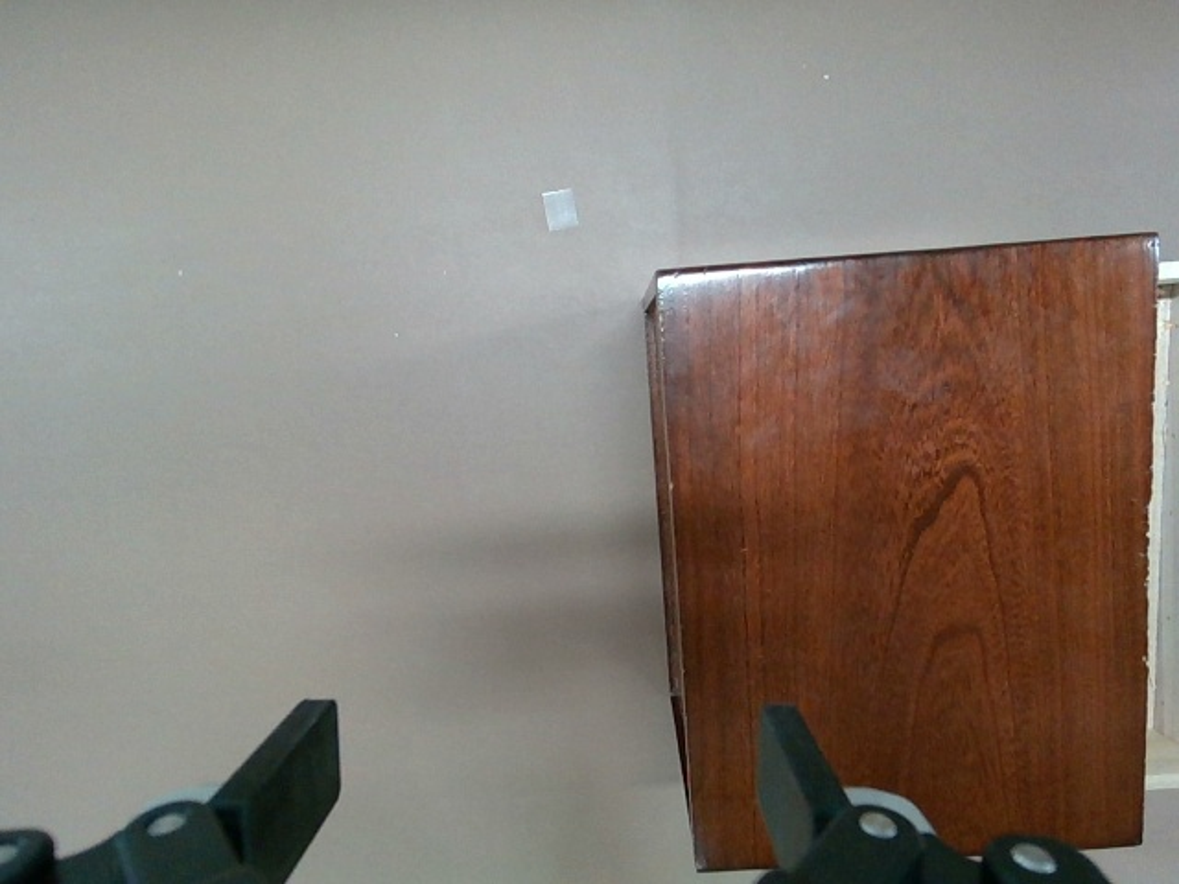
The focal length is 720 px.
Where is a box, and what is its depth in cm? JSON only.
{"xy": [910, 535], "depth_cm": 38.0}
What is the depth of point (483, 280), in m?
0.573
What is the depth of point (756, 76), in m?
0.547
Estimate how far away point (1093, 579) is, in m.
0.381
